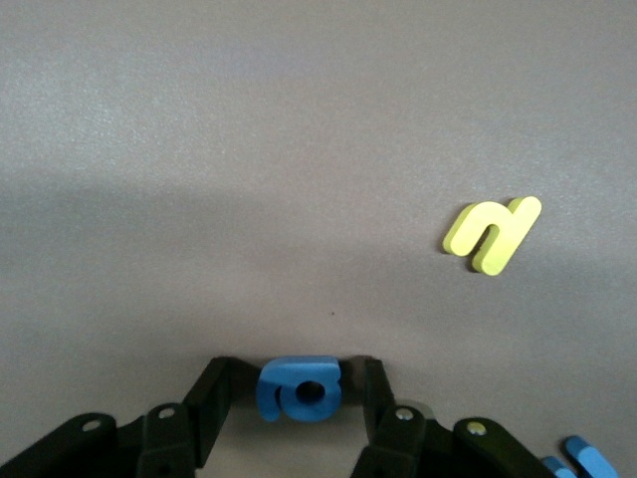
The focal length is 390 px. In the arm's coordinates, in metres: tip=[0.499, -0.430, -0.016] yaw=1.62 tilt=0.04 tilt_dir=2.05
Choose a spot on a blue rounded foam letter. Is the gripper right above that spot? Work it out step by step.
Blue rounded foam letter: pixel (286, 378)
Spot straight below the gripper: (297, 389)
Gap right in the image ≈ -0.003 m
Gap up in the image ≈ 0.011 m
Image right, in the arm's axes = (cos(yaw), sin(yaw)) = (cos(1.62), sin(1.62)) = (-0.049, 0.999)
Image up, in the arm's axes = (-sin(yaw), cos(yaw)) = (-0.999, -0.049)
Move = gap right × image right + gap up × image up = -0.003 × (-0.049, 0.999) + 0.011 × (-0.999, -0.049) = (-0.011, -0.004) m
Goal = tip + move = (0.499, -0.430) + (-0.011, -0.004) = (0.488, -0.434) m
Distance to move = √((-0.011)² + (-0.004)²) = 0.012 m
Lined up (within 0.02 m)? 0.012 < 0.02, so yes
